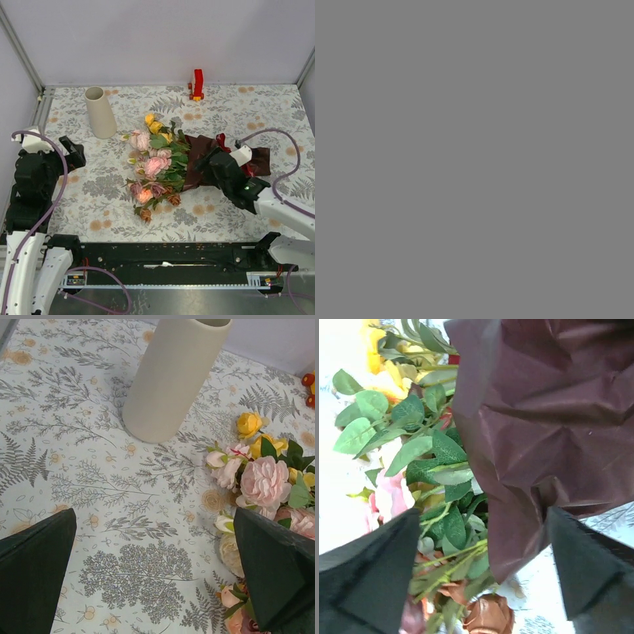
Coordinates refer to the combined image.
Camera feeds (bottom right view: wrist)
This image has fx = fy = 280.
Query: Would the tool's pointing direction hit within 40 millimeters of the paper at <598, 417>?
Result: No.
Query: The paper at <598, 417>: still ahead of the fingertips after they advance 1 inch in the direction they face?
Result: Yes.
